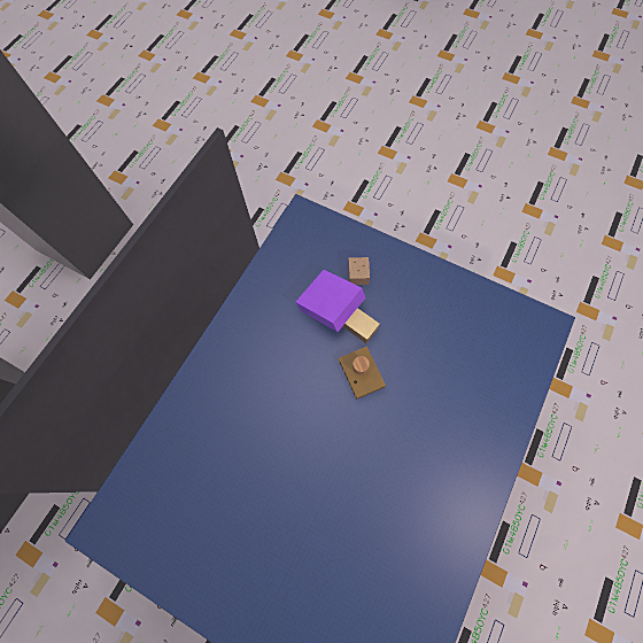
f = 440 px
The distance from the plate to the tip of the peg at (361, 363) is 32 millimetres.
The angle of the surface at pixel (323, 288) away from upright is 70°.
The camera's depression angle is 69°.
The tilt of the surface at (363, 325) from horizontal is 0°.
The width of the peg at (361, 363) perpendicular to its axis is 38 millimetres.
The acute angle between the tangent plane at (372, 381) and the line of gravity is 90°.
